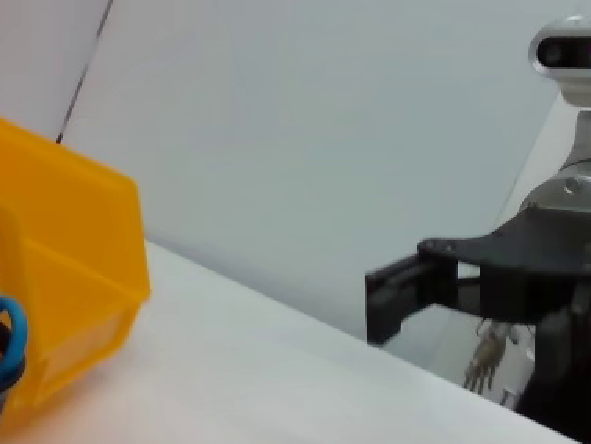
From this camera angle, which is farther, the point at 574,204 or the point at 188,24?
the point at 188,24

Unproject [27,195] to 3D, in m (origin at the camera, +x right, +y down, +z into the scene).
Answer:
(-0.159, -0.016, 0.569)

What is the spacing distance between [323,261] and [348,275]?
1.03 inches

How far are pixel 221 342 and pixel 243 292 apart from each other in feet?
0.44

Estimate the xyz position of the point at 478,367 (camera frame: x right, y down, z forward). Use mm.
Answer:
(478, 380, 2500)

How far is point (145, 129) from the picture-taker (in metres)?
0.88

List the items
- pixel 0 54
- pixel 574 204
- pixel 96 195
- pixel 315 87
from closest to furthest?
pixel 574 204
pixel 96 195
pixel 0 54
pixel 315 87

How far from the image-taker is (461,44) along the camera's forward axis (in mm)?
820

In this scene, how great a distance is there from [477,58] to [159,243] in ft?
1.10

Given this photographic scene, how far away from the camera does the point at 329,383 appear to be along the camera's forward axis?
2.391 feet

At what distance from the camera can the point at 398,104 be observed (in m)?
0.84

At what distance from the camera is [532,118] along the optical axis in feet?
2.69

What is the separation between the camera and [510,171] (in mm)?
828

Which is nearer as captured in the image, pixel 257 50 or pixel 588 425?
pixel 257 50

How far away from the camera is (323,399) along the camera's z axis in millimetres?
693

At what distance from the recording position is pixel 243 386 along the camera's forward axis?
2.151ft

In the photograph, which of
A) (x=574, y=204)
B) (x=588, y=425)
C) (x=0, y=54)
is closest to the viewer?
(x=574, y=204)

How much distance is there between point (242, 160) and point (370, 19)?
0.17 metres

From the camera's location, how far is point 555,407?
1.08 m

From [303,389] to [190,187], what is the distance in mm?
260

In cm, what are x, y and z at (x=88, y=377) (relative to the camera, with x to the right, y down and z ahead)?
(-12.4, 9.3, 57.6)

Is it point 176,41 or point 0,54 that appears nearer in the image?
point 0,54

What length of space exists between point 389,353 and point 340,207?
0.14 m
